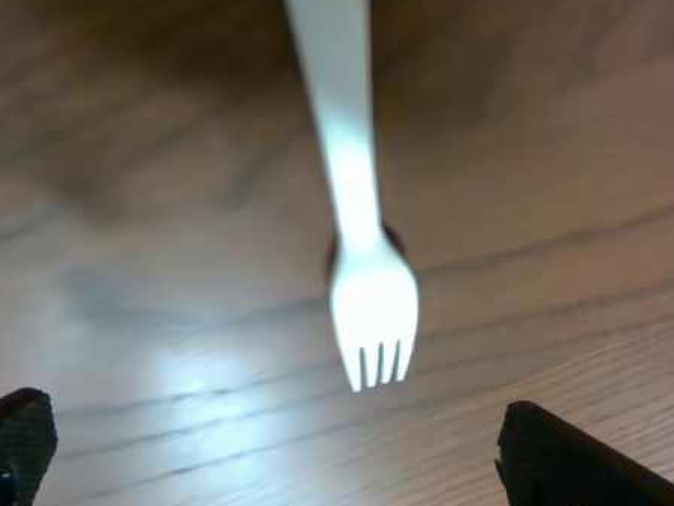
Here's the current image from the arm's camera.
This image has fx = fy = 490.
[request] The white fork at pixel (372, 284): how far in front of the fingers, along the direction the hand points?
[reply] 6.4 cm.
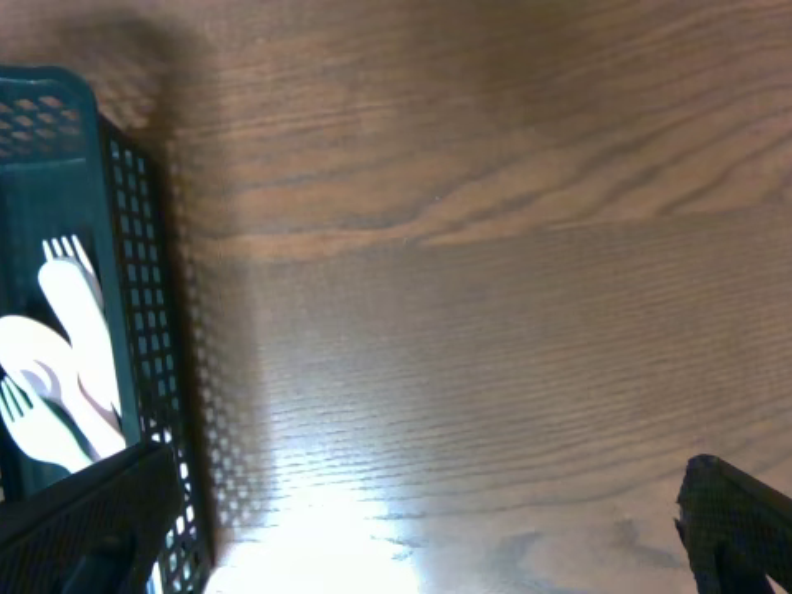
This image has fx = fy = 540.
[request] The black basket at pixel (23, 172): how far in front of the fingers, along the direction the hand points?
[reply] 23.9 cm.
